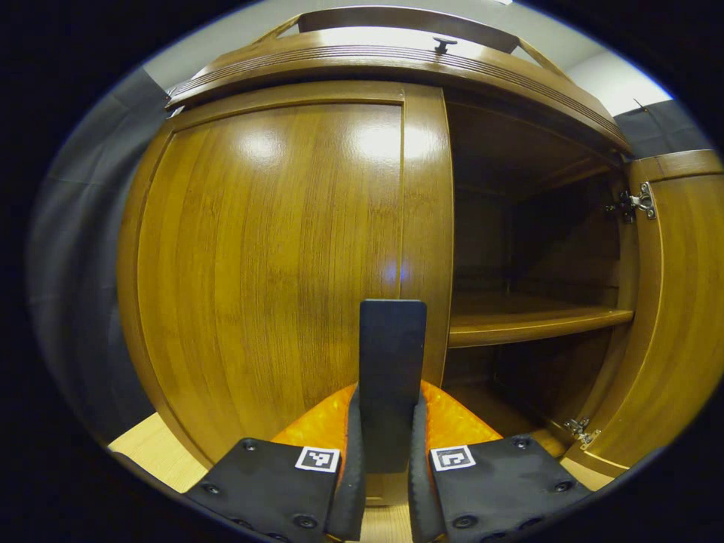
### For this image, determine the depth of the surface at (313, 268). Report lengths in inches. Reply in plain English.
Relative to the camera, the surface at (313, 268) sits at a depth of 6.0 inches.

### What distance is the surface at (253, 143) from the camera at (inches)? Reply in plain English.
The distance between the lens and the surface at (253, 143) is 5.9 inches.

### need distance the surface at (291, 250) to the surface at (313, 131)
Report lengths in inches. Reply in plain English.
A string stretched from the surface at (291, 250) to the surface at (313, 131) would measure 4.1 inches.

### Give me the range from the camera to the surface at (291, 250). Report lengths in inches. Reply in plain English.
The picture puts the surface at (291, 250) at a depth of 6.0 inches.

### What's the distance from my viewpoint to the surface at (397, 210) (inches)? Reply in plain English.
From where the picture was taken, the surface at (397, 210) is about 6.0 inches away.

